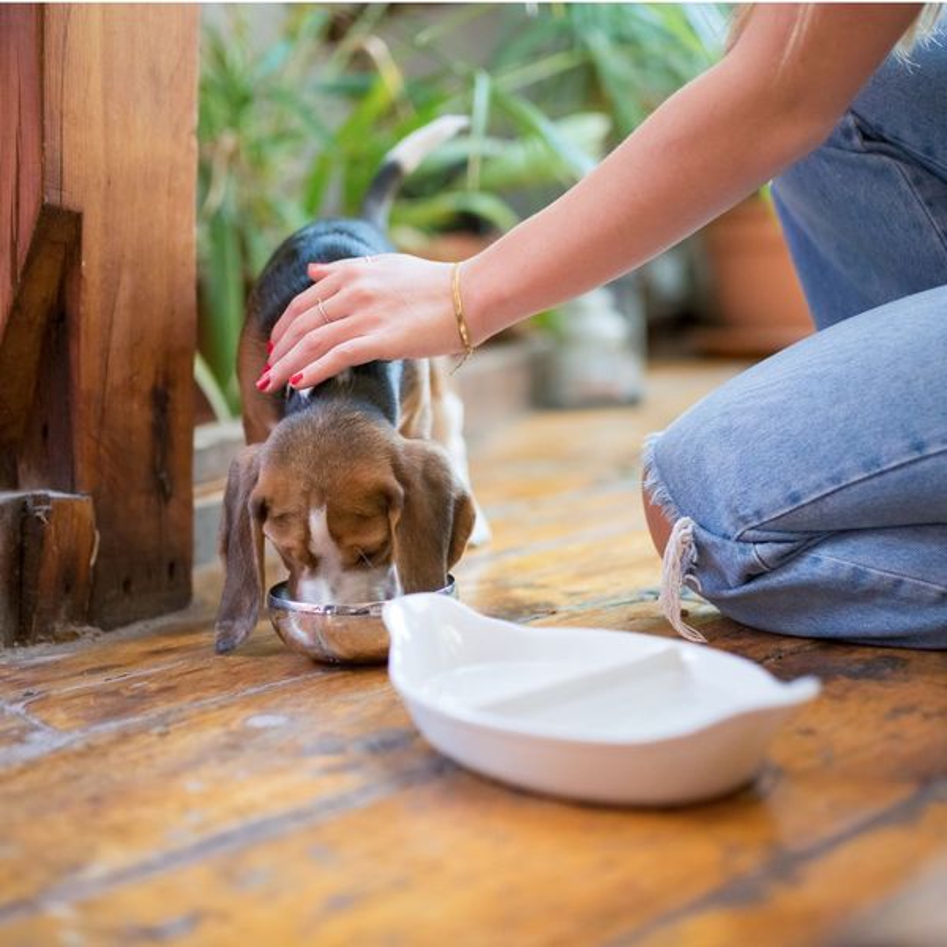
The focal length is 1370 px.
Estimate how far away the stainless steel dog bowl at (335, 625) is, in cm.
193.8
